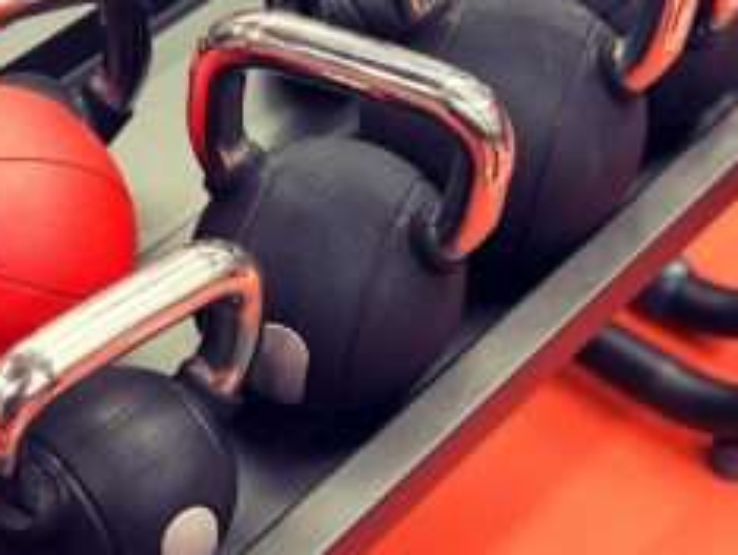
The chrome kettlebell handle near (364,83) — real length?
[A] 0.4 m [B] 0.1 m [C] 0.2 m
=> [C] 0.2 m
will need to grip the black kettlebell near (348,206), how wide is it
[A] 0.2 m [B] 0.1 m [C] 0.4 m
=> [A] 0.2 m
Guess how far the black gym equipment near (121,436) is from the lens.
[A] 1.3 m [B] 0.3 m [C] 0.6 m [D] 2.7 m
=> [A] 1.3 m
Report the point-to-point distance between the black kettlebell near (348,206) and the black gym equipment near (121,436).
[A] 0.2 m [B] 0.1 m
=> [A] 0.2 m
